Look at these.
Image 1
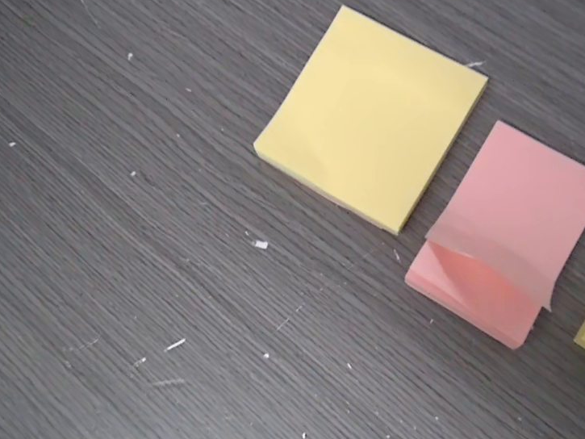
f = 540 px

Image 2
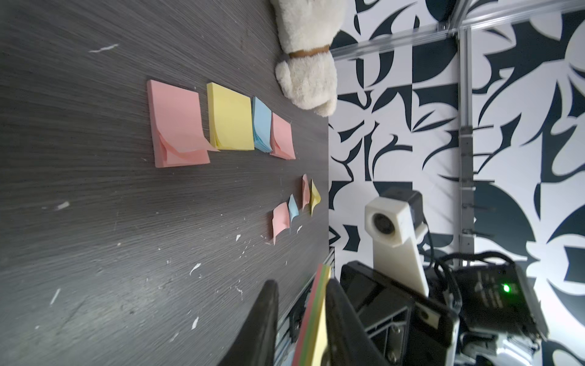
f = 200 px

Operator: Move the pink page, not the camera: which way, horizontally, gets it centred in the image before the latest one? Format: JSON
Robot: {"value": "left"}
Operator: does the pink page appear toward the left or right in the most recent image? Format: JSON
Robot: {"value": "left"}
